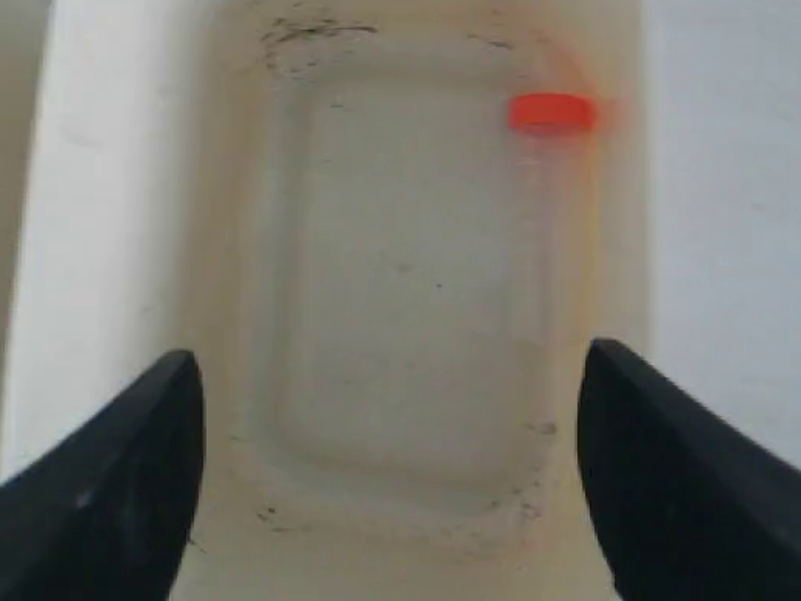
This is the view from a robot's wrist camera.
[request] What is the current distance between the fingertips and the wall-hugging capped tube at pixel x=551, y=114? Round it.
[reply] around 22 cm
